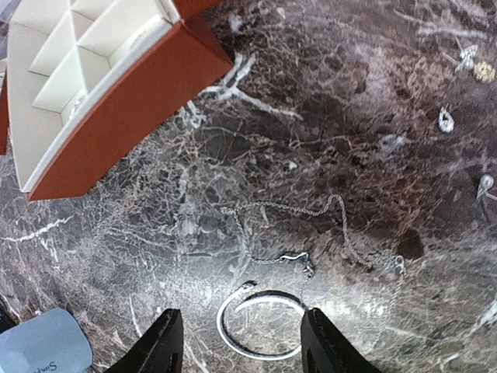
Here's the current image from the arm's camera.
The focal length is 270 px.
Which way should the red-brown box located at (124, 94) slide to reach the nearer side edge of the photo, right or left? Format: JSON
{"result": "left"}
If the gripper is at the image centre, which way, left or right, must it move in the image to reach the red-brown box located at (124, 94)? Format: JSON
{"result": "left"}
